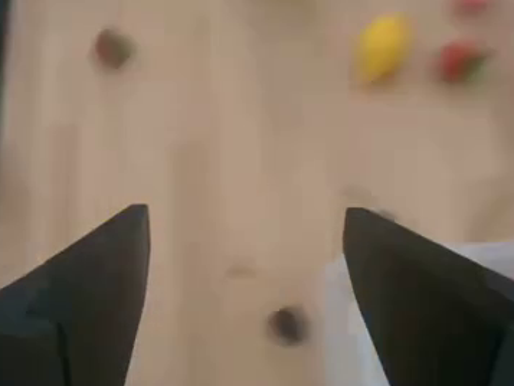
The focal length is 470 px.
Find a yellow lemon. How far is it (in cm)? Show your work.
Pixel: (380, 42)
Edge pixels: (382, 16), (382, 77)
Size in pixels = 77 − 16 = 61 px
Actual size ≈ 5.8 cm
Depth = focal length × actual size / size in pixels = 470 × 5.8 / 61 = 44.7 cm
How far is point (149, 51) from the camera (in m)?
0.491
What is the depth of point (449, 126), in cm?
39.6
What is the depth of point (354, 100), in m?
0.422
